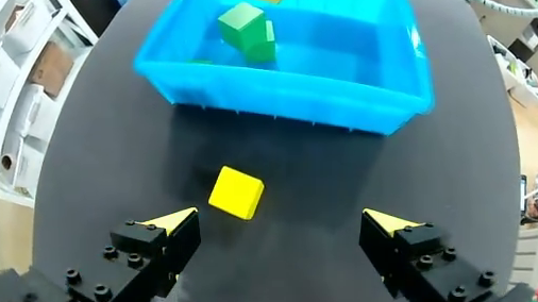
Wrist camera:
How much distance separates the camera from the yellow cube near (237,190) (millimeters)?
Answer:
Roughly 153 millimeters.
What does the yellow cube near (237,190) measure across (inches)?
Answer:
Somewhere near 1.3 inches.
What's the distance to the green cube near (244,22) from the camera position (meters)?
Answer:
0.163 meters or so.
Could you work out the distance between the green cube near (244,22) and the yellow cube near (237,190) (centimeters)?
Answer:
About 12.9 centimeters apart.
